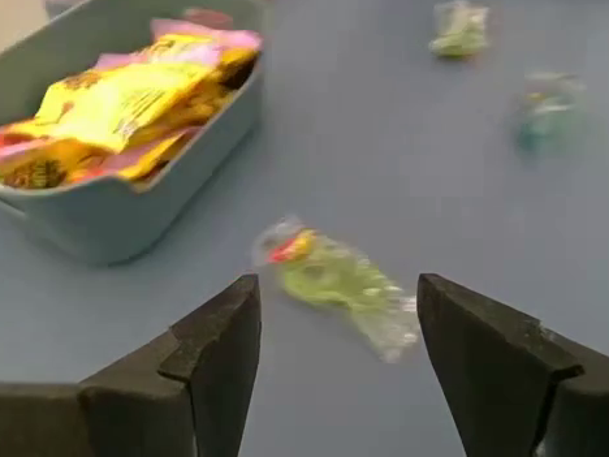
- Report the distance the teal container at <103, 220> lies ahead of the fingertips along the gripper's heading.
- Roughly 5.7 centimeters ahead of the tips.
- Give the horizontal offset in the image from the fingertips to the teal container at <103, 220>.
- For the teal container at <103, 220>: 8.6 centimeters left.
